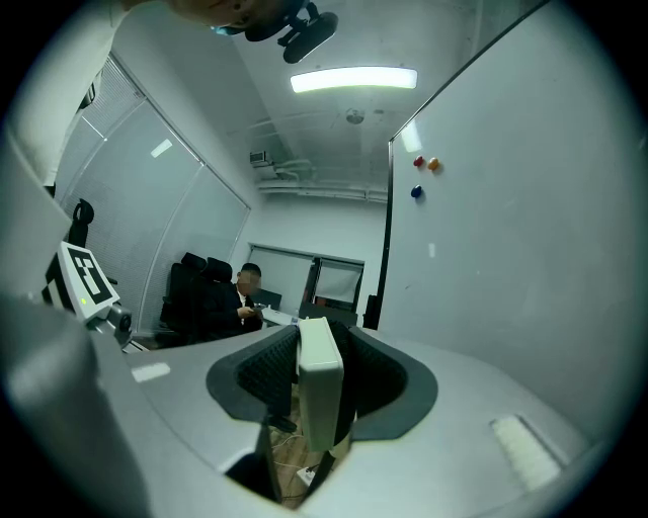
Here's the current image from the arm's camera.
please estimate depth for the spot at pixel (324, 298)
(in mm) Approximately 2418mm.
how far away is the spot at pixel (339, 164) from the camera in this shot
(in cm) Approximately 242.9cm.
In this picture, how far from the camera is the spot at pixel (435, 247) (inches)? Approximately 8.9in.
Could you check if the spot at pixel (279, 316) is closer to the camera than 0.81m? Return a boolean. False
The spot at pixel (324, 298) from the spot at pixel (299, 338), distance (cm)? Approximately 241.5cm.
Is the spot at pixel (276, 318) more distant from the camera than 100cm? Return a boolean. True
